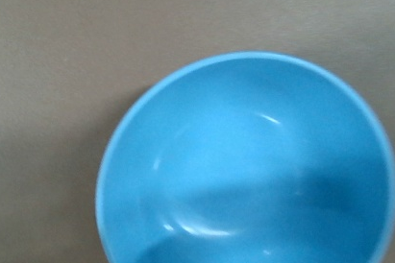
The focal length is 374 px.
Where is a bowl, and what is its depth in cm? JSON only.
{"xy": [247, 194], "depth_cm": 21.0}
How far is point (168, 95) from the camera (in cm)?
17.4
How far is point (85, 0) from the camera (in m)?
0.203
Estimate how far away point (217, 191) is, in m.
0.209
